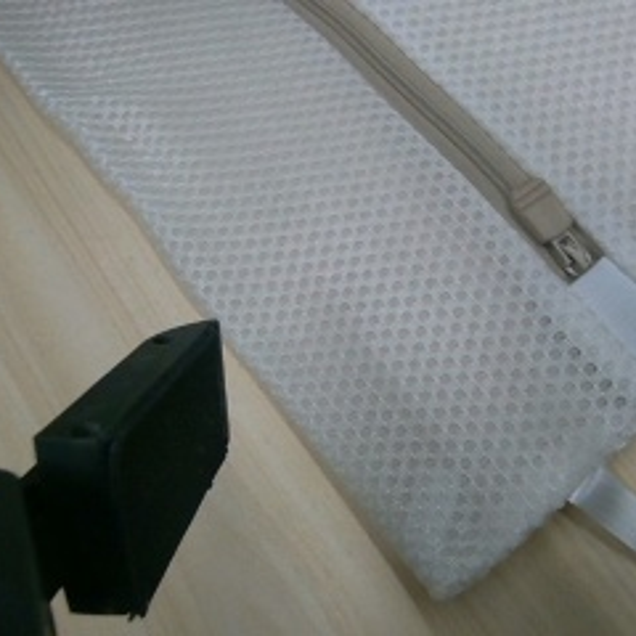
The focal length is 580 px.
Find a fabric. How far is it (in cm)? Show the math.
Position in the image: (457, 385)
Edges: (208, 305), (403, 125)
Span in pixels = √((403 − 208)² + (305 − 125)²) = 265 px
True span ≈ 7.2 cm
Distance = focal length × true span / span in pixels = 580 × 7.2 / 265 = 15.8 cm
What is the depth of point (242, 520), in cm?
14.2
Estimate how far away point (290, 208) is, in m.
0.158
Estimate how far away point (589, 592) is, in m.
0.131
